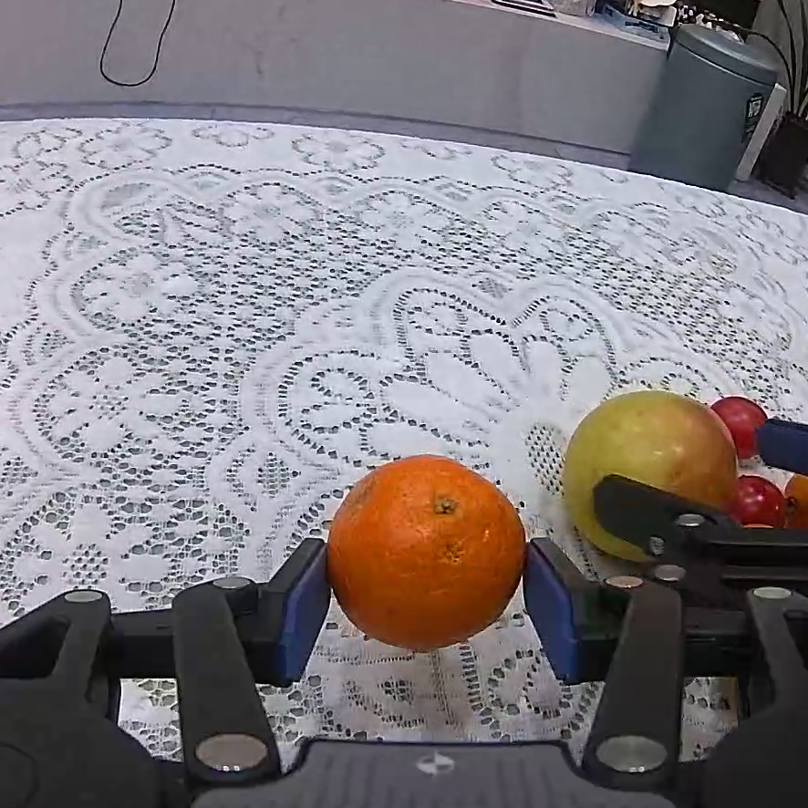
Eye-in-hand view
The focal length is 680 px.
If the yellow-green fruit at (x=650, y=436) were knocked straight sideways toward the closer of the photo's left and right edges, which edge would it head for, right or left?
Right
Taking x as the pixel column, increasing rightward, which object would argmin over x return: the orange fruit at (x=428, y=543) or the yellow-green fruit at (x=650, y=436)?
The orange fruit
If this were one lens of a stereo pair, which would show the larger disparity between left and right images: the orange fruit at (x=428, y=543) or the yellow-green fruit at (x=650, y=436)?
The orange fruit
